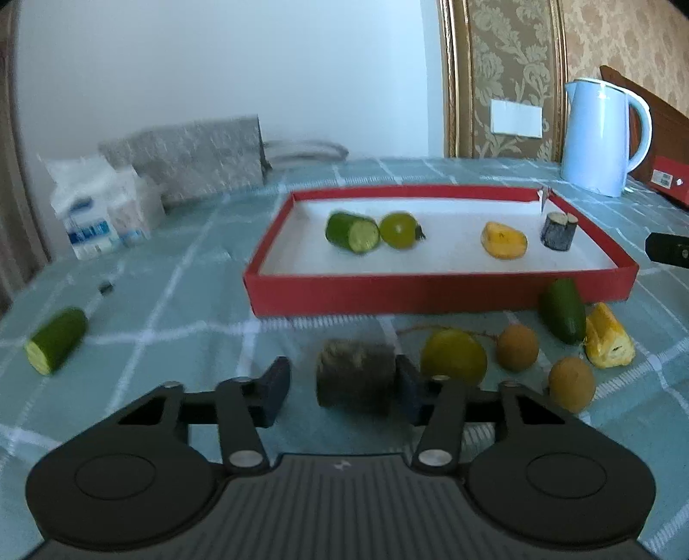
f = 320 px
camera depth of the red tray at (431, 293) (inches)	7.8
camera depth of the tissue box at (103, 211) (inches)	12.8
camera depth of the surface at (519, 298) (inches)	7.8
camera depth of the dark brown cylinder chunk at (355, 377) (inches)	5.1
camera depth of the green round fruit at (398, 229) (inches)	10.5
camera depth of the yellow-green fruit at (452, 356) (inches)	5.7
